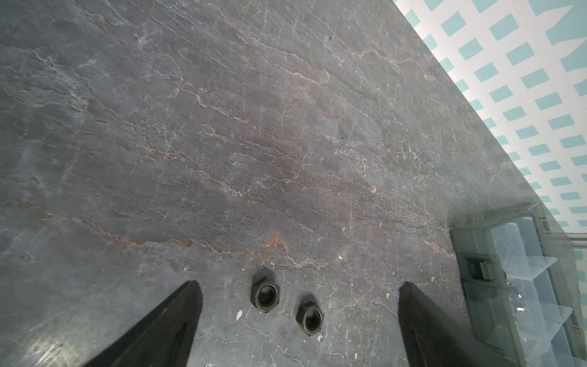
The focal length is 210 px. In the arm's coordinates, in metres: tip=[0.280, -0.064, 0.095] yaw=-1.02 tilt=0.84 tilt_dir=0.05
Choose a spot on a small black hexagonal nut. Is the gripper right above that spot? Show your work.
Small black hexagonal nut: at (263, 289)
Where the gripper would land: (244, 268)
Gap right in the image ≈ 0.015 m
Gap up in the image ≈ -0.015 m
Image right, in the arm's axes = (cos(yaw), sin(yaw)) = (cos(-1.02), sin(-1.02)) = (0.523, -0.852)
Image up, in the arm's axes = (-sin(yaw), cos(yaw)) = (0.852, 0.523)
Move = gap right × image right + gap up × image up = 0.015 × (0.523, -0.852) + (-0.015) × (0.852, 0.523) = (-0.005, -0.021) m
Goal = tip + move = (0.280, -0.064) + (-0.005, -0.021) = (0.275, -0.085) m
Distance to move = √((-0.005)² + (-0.021)²) = 0.022 m
Lined up (within 0.02 m)? 0.022 ≥ 0.02, so no
